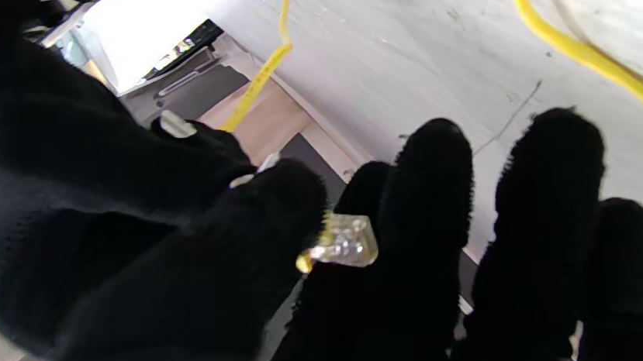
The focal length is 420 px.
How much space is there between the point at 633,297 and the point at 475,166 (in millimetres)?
224

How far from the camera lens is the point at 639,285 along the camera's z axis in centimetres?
9.2

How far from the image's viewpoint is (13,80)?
135mm

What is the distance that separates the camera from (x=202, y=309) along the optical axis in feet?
0.207

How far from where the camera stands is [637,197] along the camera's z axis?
0.175 m

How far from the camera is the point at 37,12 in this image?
0.492ft

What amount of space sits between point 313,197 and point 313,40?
34.3cm

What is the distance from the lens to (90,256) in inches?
5.61

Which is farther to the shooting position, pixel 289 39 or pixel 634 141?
pixel 289 39

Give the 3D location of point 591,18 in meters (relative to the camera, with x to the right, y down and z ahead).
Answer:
(0.084, -0.051, 0.126)

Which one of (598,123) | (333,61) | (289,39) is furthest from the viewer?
(289,39)

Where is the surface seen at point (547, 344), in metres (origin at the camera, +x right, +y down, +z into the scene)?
(0.050, 0.036, 0.088)

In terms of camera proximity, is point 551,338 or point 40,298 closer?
point 551,338

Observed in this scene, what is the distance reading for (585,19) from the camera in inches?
5.06

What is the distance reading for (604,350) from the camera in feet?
0.315

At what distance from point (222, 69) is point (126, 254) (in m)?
1.032

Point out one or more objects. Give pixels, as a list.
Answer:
- clear plug (344, 242)
